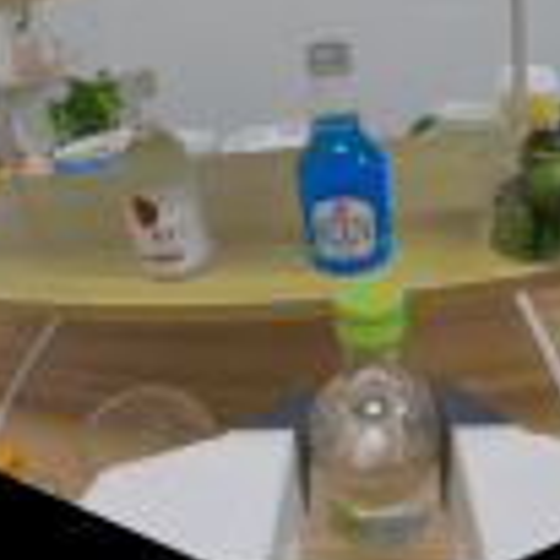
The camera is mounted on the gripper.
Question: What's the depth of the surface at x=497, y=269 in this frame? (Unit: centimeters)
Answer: Depth: 19.3 cm.

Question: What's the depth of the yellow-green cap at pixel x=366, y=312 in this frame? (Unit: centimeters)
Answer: Depth: 10.3 cm.

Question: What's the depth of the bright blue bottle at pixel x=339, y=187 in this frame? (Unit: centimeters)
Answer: Depth: 18.8 cm.

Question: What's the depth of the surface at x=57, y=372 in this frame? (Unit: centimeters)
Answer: Depth: 41.9 cm.

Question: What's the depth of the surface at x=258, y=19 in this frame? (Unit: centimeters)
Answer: Depth: 172.0 cm.

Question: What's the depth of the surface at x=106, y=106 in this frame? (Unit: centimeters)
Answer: Depth: 131.7 cm.

